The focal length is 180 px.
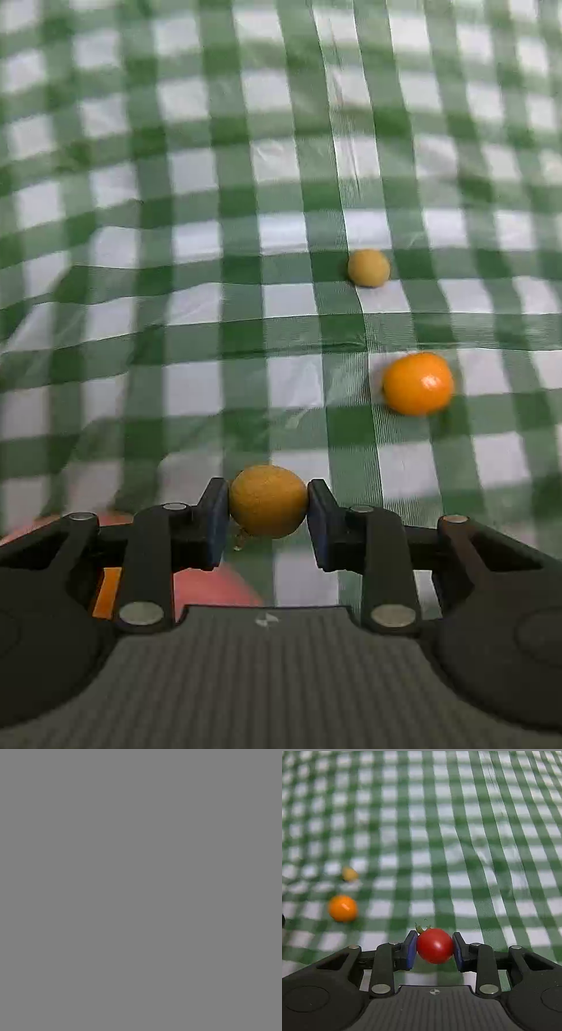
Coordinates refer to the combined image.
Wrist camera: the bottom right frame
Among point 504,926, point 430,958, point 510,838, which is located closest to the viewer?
point 430,958

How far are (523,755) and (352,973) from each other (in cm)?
52.2

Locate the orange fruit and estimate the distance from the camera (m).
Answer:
[343, 908], 0.190 m

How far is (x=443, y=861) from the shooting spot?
28.7 cm

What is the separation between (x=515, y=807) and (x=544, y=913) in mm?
237

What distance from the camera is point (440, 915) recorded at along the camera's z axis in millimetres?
205

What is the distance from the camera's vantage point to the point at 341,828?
1.051ft

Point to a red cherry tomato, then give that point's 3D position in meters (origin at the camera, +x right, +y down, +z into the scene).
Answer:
(434, 945), at (0.008, 0.035, 0.114)

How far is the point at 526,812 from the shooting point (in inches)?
12.08

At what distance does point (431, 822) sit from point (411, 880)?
123 millimetres

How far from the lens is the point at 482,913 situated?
20.3 centimetres

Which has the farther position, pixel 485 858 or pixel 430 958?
pixel 485 858

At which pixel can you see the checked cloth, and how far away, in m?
(486, 838), 0.303 m

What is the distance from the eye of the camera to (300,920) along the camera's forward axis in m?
0.211

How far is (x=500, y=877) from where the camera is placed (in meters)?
0.252

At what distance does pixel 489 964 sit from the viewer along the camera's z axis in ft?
0.237

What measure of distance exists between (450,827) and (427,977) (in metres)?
0.262

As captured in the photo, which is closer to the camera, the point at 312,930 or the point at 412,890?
the point at 312,930

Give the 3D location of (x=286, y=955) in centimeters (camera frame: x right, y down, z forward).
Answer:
(-16.1, 7.3, 16.1)

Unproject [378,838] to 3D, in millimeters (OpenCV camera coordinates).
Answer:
(-79, -93, 314)

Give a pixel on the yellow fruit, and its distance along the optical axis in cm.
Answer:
(349, 874), 27.1 cm
